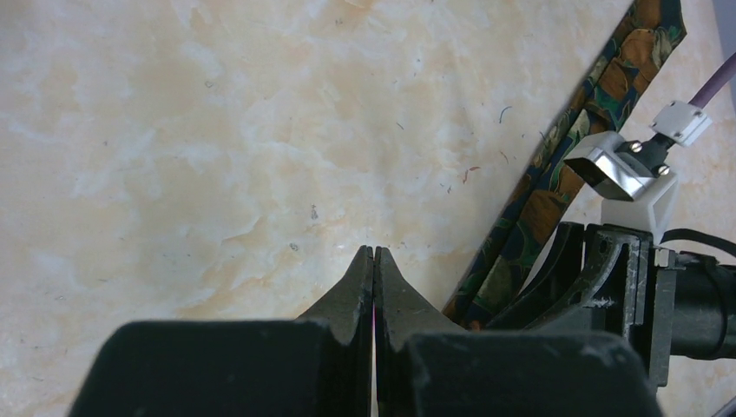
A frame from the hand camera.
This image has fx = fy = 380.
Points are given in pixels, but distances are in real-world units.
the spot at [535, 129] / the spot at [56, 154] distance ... 34.2 centimeters
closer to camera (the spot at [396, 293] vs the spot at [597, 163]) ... the spot at [396, 293]
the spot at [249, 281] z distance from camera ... 22.2 centimeters
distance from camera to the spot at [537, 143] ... 33.4 centimeters
